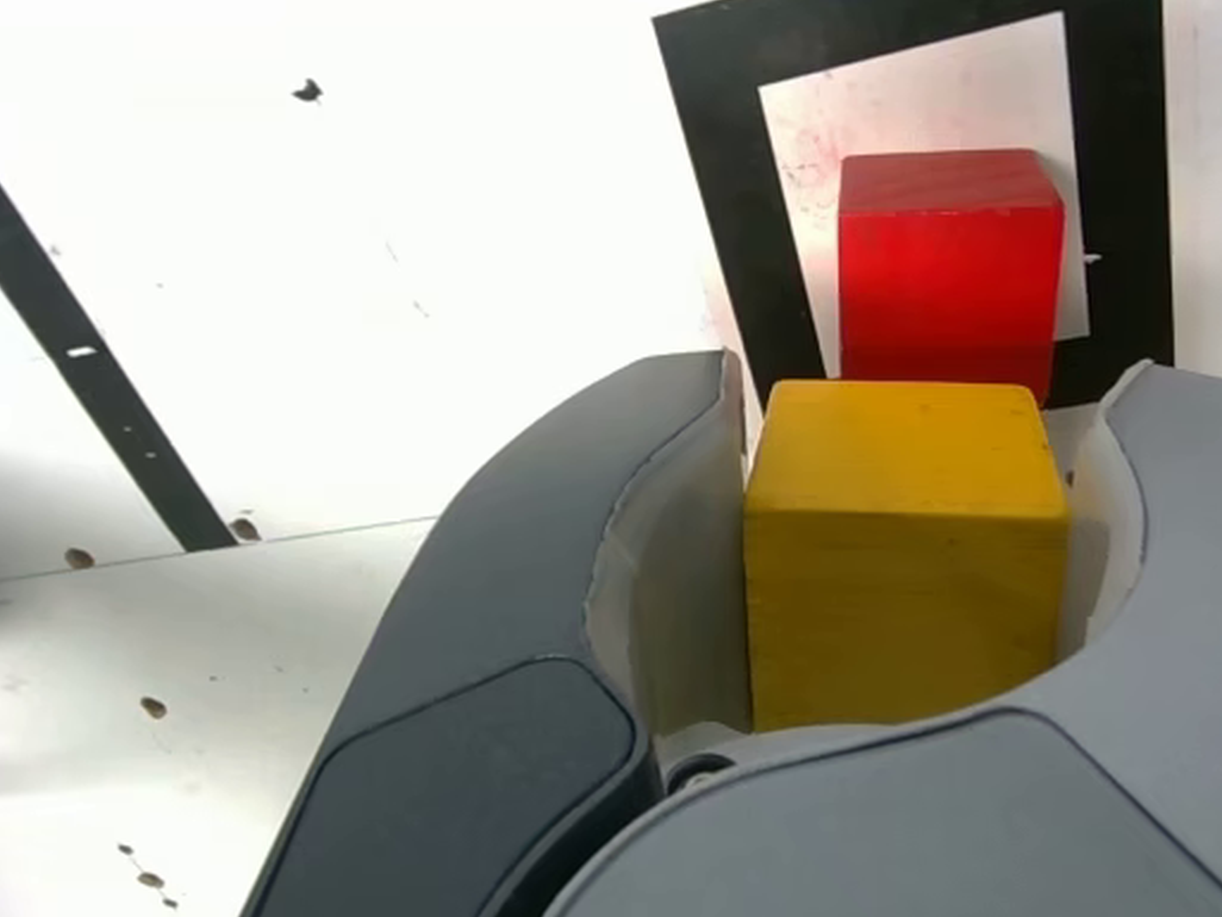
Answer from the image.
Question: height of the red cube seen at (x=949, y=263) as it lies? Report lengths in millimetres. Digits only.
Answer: 40

